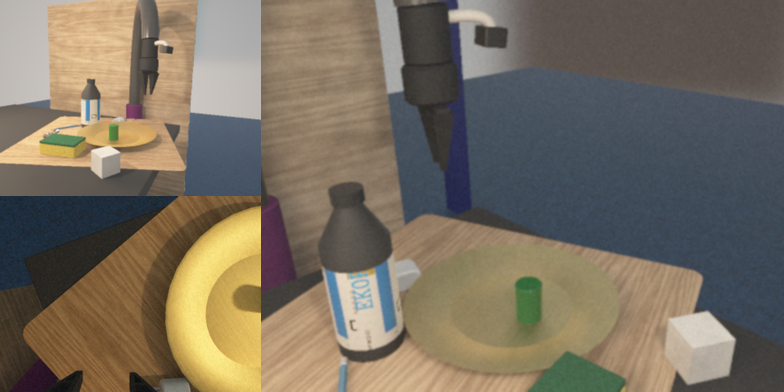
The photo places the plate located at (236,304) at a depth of 10.3 inches.
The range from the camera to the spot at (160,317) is 10.4 inches.
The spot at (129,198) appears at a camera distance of 39.9 inches.
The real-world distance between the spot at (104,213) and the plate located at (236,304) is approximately 34.5 inches.
